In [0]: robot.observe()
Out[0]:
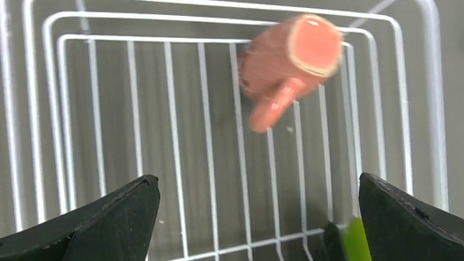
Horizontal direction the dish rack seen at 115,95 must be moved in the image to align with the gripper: right.
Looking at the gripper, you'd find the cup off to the right in this shot.
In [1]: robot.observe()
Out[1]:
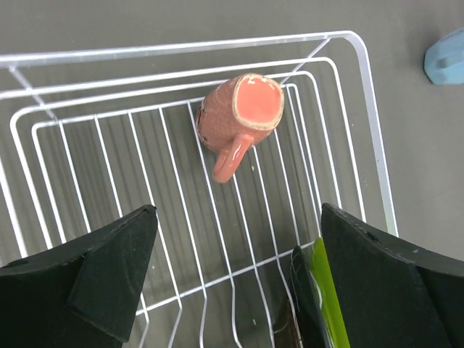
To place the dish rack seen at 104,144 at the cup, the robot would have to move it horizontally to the right in the image.
